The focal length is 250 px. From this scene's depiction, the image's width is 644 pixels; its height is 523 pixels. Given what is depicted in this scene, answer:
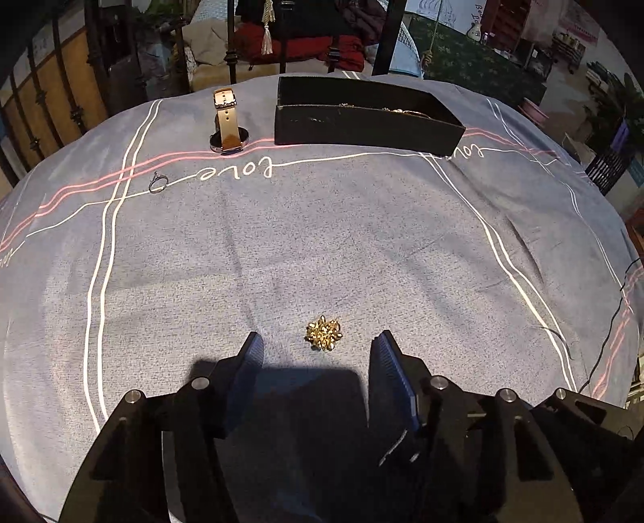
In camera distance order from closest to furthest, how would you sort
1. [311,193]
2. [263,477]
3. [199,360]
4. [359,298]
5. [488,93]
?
1. [263,477]
2. [199,360]
3. [359,298]
4. [311,193]
5. [488,93]

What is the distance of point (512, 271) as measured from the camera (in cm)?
15.9

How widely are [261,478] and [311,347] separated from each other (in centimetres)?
7.4

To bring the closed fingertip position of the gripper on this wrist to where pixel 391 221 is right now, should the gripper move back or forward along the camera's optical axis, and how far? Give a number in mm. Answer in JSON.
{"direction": "forward", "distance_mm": 42}

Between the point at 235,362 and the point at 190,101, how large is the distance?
1.069 feet

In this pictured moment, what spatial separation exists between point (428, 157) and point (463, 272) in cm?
14.3

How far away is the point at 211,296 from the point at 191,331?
0.077 feet

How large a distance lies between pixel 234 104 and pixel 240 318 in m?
0.177

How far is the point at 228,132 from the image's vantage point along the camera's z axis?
7.21 inches

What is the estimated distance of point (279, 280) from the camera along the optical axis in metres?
0.141

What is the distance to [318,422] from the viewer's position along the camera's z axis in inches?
4.00

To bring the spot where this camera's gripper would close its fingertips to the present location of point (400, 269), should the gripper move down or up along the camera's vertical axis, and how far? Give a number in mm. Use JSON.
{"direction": "up", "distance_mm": 36}

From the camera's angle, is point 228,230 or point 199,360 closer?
point 199,360

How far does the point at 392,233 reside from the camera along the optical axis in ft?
0.546

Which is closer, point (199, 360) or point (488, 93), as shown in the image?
point (199, 360)

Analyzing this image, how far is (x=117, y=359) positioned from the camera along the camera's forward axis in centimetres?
9.8

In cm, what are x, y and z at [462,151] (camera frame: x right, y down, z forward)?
(17.0, -14.5, 23.6)

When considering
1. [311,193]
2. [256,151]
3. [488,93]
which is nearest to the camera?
[311,193]

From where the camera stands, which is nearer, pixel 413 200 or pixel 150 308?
pixel 150 308

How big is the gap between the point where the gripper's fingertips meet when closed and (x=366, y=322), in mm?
26

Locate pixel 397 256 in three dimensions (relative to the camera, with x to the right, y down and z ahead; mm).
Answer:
(50, -10, 156)

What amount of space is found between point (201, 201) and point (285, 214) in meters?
0.067

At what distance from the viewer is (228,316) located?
0.126 m

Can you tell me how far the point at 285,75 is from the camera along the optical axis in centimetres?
29.0

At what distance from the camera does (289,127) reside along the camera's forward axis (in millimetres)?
193

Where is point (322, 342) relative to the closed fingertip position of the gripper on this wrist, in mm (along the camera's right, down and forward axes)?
(1, 2, -7)

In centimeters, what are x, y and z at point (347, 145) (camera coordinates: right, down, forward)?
(2.5, -12.2, 21.6)
